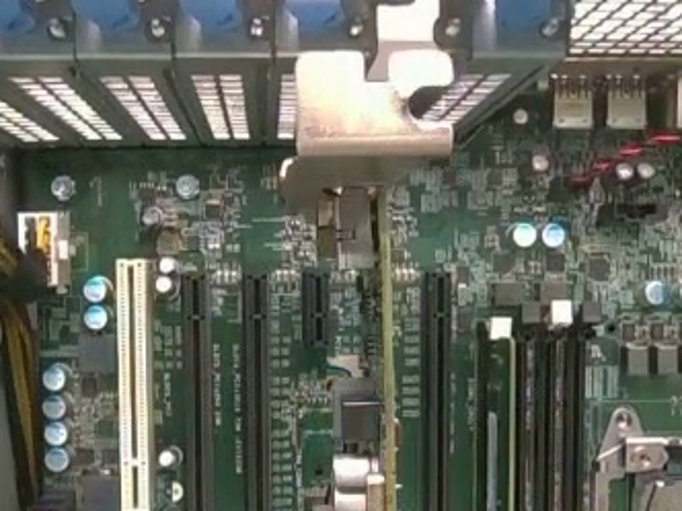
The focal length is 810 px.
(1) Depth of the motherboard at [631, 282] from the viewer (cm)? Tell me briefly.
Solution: It's roughly 28.7 centimetres from the lens.
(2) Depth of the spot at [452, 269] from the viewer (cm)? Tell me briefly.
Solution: It's roughly 28.2 centimetres from the lens.
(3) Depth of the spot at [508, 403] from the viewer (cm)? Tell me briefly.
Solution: It's roughly 27.5 centimetres from the lens.
